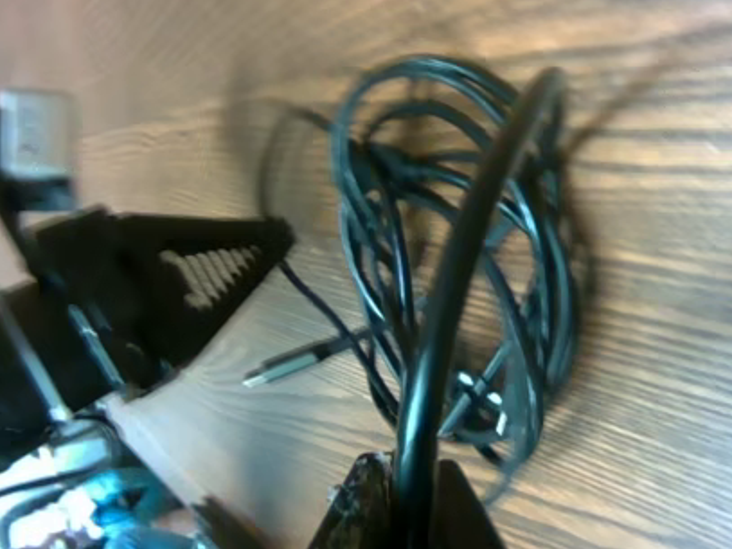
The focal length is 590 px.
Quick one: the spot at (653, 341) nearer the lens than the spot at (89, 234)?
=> Yes
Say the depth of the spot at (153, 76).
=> 40.8 cm
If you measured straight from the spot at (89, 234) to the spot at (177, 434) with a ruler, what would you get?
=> 46.9 cm
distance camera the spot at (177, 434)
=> 64.1 cm
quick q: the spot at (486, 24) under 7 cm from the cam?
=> No
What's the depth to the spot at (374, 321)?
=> 24.7 cm
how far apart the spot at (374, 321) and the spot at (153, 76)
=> 26.6 cm
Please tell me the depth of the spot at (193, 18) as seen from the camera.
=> 33.9 cm
